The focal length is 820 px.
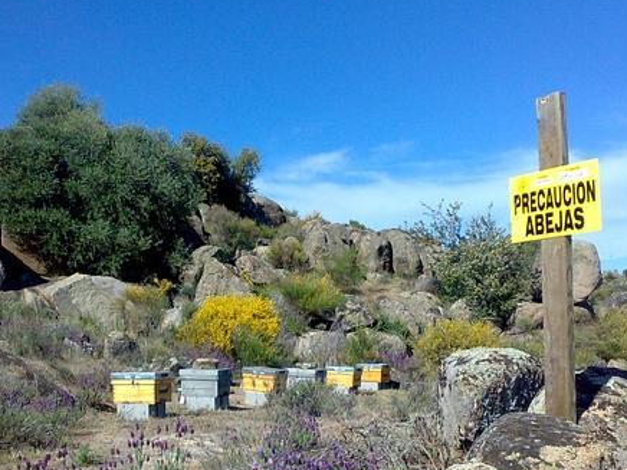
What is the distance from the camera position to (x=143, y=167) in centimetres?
2787

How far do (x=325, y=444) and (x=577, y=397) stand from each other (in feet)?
6.52

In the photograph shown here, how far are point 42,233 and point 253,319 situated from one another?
1006cm

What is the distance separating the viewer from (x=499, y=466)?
4839 mm

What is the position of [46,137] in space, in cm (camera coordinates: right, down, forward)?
(-924, -339, 2790)

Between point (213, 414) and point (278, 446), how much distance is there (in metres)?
5.78

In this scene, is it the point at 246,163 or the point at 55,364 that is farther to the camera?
the point at 246,163

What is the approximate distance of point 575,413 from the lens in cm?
600

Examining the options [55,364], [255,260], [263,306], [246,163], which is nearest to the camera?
[55,364]

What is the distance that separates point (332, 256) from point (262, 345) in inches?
663

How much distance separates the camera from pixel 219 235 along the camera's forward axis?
3663 cm

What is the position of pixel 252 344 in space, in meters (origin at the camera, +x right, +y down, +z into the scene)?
(-1.38, 2.46, 18.29)

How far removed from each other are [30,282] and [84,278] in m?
2.70

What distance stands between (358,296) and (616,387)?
24.5 metres

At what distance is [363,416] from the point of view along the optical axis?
11.1m

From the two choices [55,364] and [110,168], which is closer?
[55,364]

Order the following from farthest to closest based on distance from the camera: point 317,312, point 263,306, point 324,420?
1. point 317,312
2. point 263,306
3. point 324,420

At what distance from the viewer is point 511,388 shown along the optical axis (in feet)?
22.6

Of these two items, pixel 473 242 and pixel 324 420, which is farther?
pixel 473 242

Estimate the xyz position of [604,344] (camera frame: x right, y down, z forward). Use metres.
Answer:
(6.19, 2.33, 17.62)

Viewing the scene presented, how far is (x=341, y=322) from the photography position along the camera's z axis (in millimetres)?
22945

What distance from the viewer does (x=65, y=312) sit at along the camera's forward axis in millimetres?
20766

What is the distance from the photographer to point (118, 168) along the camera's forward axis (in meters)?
27.6
